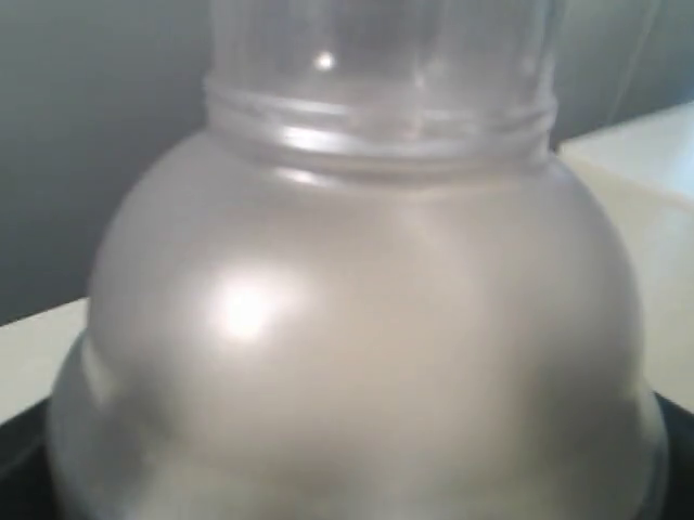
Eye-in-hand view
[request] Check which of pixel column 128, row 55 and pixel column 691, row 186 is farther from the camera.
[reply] Pixel column 691, row 186
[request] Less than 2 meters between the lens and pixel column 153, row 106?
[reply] Yep
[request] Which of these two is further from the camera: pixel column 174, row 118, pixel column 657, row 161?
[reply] Pixel column 657, row 161
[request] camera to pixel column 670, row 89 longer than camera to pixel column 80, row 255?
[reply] Yep
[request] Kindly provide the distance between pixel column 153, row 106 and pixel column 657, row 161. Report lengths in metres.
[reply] 0.847 meters
